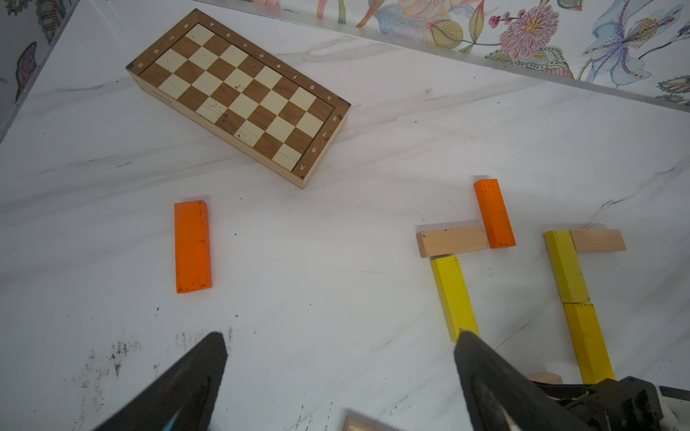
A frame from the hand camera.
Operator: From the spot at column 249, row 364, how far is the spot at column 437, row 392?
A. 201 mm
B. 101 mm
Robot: A
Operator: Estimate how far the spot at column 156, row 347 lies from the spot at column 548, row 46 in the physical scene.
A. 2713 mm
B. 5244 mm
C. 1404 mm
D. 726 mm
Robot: D
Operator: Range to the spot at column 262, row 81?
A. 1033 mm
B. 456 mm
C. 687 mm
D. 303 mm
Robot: D
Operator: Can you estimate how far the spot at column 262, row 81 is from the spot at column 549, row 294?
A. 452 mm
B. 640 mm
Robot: A
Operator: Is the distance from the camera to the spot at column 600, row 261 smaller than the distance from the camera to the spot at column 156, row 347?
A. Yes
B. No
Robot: B
